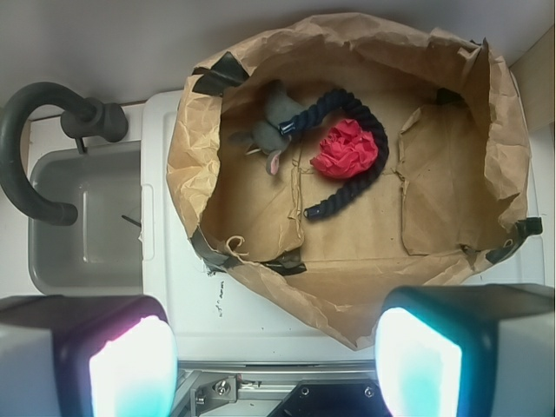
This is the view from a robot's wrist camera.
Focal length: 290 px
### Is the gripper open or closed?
The gripper is open, with a wide gap between its two fingers.

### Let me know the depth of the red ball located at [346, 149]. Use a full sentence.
The red ball located at [346, 149] is at a depth of 0.250 m.

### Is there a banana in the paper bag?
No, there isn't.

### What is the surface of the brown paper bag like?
Creased and wrinkled

